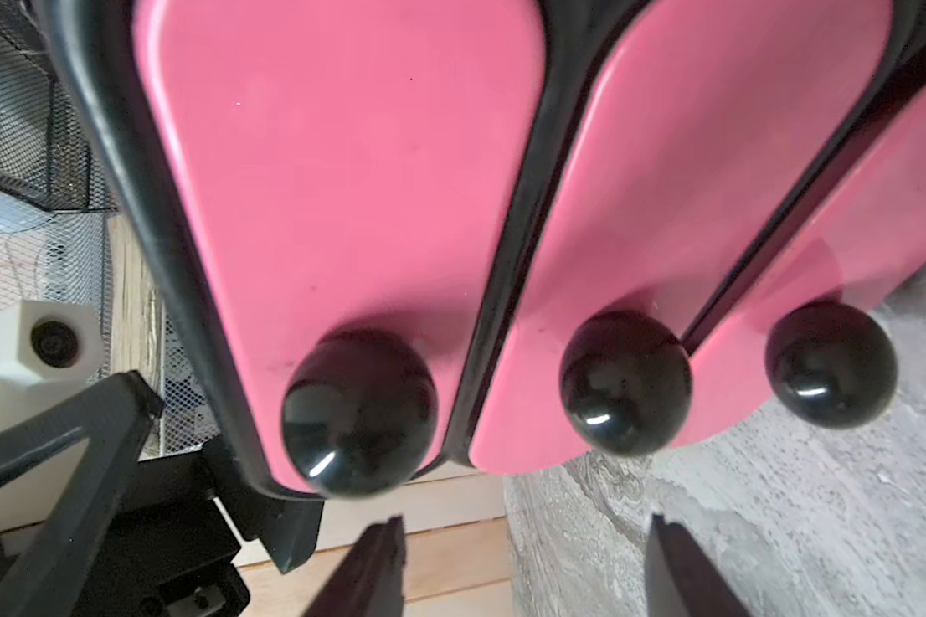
Query: Advance the TCP 0.8 centimetres along its approach direction: would it remain short of the round black knob near <362, 400>?
Result: yes
Query: how much up/down does the arm need to go, in the gripper frame, to face the round black knob near <362, 400> straight on
Result: up: 1.4 centimetres
Query: Align with the round black knob near <362, 400>: left or right?
Result: left
